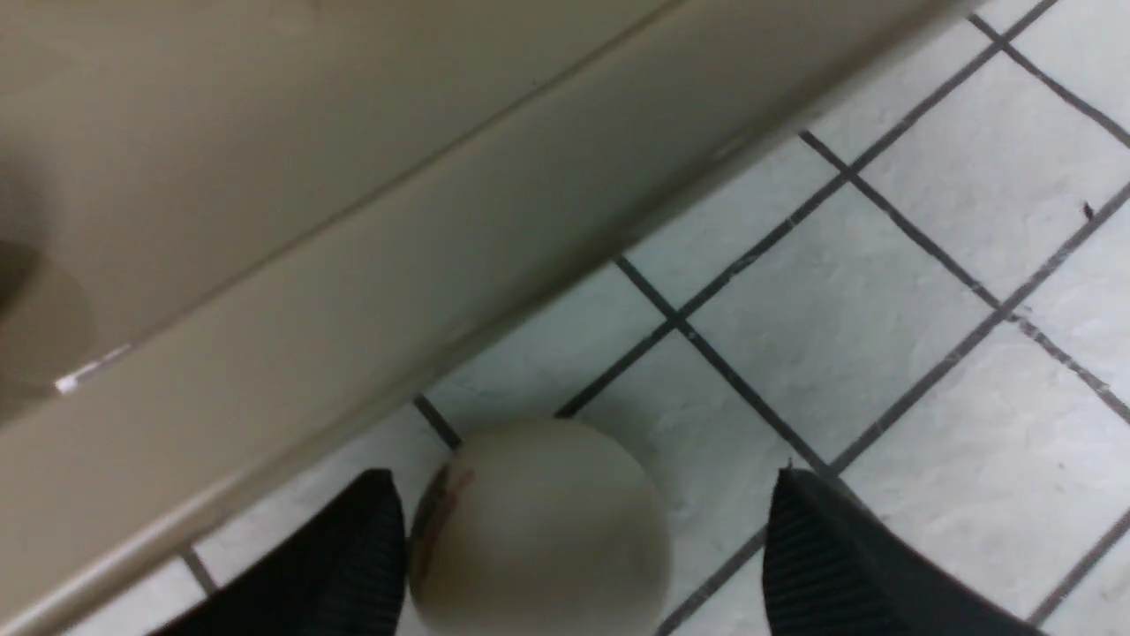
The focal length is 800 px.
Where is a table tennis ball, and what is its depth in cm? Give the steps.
Position in the image: (539, 528)
Edges: (412, 528), (666, 528)
Apparent span = 666 − 412 = 254 px
Actual span ≈ 3.9 cm
Distance from the camera = focal length × actual span / apparent span = 800 × 3.9 / 254 = 12.3 cm
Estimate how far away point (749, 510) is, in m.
0.141
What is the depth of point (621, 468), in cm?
12.4
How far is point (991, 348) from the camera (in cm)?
15.0
